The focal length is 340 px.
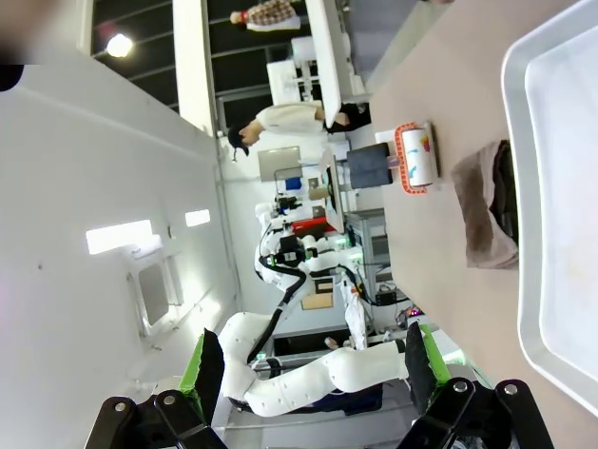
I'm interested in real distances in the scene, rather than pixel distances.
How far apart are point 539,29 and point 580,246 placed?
0.213m

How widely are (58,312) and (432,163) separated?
2061 mm

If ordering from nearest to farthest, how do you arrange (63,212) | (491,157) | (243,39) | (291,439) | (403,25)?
(491,157) < (63,212) < (403,25) < (291,439) < (243,39)

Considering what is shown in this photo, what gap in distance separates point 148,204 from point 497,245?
3.279 meters

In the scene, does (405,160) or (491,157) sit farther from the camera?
(405,160)

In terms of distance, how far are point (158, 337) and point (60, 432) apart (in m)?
1.529

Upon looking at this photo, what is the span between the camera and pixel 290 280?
1.074 metres

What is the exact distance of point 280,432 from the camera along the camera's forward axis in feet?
11.616

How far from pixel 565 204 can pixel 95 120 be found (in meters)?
2.930

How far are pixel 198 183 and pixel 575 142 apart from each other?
4885 millimetres

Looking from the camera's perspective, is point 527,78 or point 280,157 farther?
point 280,157

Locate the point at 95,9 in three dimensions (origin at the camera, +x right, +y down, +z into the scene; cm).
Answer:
(-387.3, -413.1, 488.2)

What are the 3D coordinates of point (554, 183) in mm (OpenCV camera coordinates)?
(268, -45, 294)

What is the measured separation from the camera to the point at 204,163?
5302 millimetres

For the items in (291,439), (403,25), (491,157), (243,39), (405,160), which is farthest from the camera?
(243,39)

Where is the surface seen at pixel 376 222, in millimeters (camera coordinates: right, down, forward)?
(533, -17, 2338)

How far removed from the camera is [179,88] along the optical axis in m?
5.643

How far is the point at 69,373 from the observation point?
159.4cm

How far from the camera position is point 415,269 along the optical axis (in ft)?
2.785

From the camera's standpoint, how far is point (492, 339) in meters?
0.468

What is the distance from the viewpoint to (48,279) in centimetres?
162.8

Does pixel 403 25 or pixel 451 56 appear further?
pixel 403 25

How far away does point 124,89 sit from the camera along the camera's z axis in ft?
9.379
